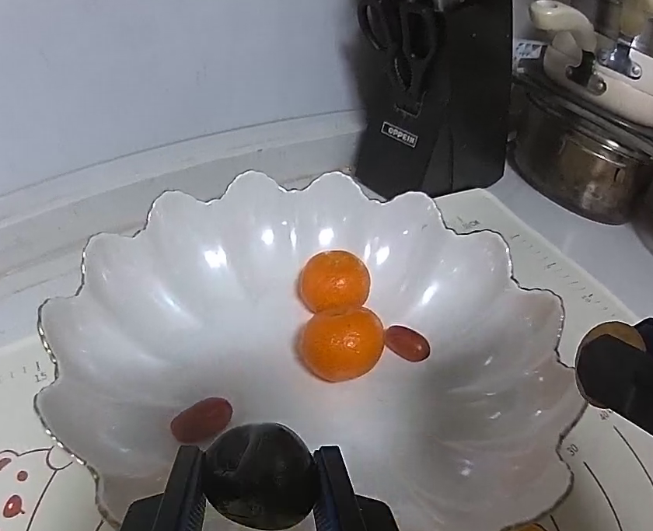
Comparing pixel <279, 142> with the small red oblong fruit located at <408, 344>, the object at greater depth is pixel <279, 142>.
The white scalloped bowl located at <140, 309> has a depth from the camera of 27 cm.
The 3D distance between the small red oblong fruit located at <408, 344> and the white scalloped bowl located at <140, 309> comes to 17 cm.
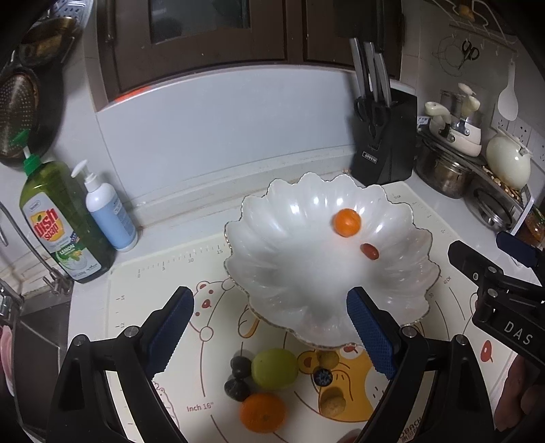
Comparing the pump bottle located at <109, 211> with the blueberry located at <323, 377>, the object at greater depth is the pump bottle.
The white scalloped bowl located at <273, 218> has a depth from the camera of 33 cm.
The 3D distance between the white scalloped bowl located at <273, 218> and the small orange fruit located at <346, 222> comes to 12 cm.
